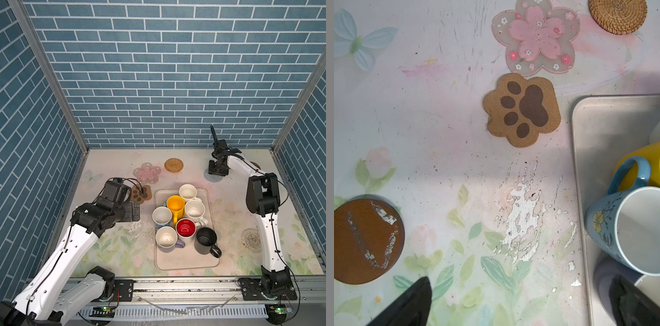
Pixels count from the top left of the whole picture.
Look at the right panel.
<question>The paw coaster at (521, 109) and the spot at pixel (393, 18): distance?</question>
<answer>About 0.257 m</answer>
<question>From where this photo was taken, how far away is the spot at pixel (393, 18)?</question>
<answer>About 0.348 m</answer>
<question>camera to the spot at pixel (448, 96) distance pls</question>
<answer>About 0.317 m</answer>
<question>Distance from camera to the paw coaster at (521, 109): does it exceed 0.61 m?</question>
<answer>No</answer>
